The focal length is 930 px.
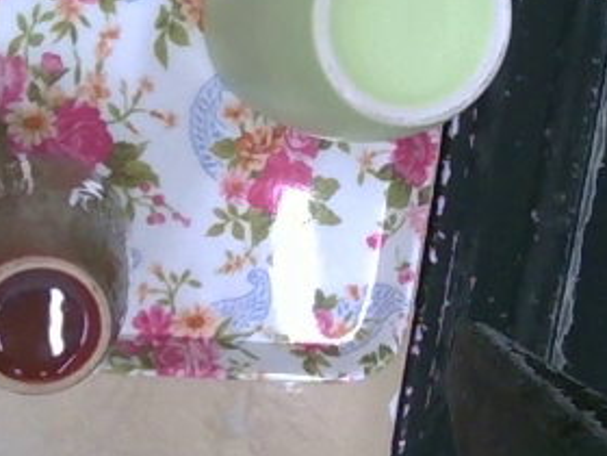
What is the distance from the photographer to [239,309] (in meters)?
0.36

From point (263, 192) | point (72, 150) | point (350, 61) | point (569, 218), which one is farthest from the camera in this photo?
point (569, 218)

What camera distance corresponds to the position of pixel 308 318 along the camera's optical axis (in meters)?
0.37

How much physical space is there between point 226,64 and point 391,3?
0.287ft

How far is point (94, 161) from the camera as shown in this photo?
33.5cm

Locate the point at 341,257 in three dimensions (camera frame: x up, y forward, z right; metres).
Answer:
(-0.011, 0.370, 0.014)

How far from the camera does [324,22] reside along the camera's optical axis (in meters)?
0.24

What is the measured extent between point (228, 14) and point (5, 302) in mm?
118

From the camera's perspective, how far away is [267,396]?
379 millimetres

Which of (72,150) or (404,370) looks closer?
(72,150)

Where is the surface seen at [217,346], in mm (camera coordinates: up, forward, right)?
(-45, 362, -34)

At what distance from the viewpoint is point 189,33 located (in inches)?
13.12

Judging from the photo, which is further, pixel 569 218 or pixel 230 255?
pixel 569 218

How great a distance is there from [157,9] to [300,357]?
0.472 ft

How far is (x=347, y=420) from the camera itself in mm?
391

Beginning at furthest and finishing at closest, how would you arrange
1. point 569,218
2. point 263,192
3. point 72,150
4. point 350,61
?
point 569,218 → point 263,192 → point 72,150 → point 350,61

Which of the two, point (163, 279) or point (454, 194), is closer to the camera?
point (163, 279)

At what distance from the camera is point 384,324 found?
14.68 inches

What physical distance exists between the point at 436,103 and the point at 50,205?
119 millimetres

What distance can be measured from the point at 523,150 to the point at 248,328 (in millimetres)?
131

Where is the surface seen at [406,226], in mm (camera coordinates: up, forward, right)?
(1, 364, 39)

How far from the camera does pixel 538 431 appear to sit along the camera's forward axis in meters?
0.11
